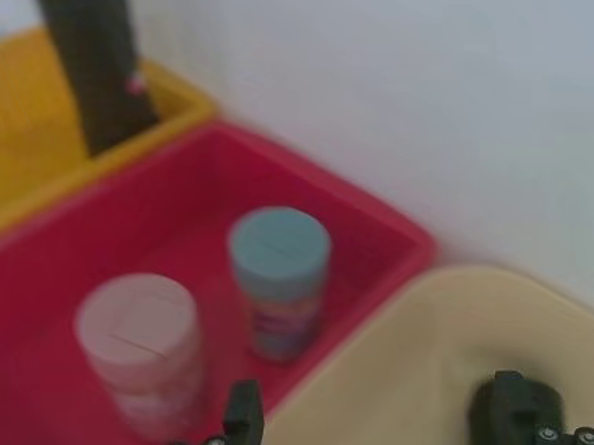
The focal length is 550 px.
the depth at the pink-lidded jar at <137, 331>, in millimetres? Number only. 232
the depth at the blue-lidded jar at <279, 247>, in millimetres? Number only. 270
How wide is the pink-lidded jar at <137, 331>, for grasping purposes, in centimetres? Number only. 4.7
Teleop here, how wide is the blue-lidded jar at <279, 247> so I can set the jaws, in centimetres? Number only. 4.3
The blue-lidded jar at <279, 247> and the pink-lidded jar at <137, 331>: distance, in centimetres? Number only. 7.7
